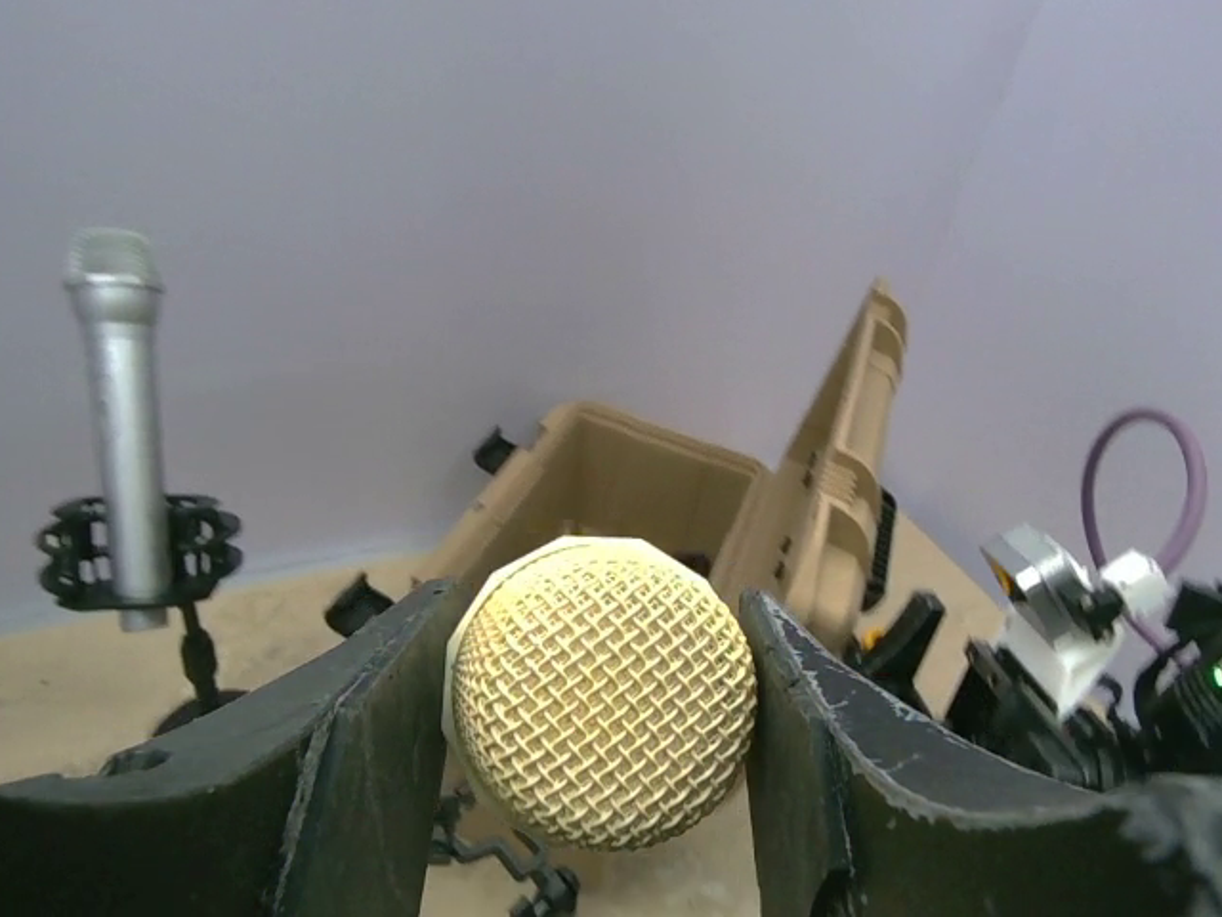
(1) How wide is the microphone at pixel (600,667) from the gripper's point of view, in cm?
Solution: ~4.3cm
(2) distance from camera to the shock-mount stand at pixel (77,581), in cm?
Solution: ~46.3cm
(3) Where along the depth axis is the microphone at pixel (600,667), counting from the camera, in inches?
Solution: ~4.4in
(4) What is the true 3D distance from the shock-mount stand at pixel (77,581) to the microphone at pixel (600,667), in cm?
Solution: ~47.6cm
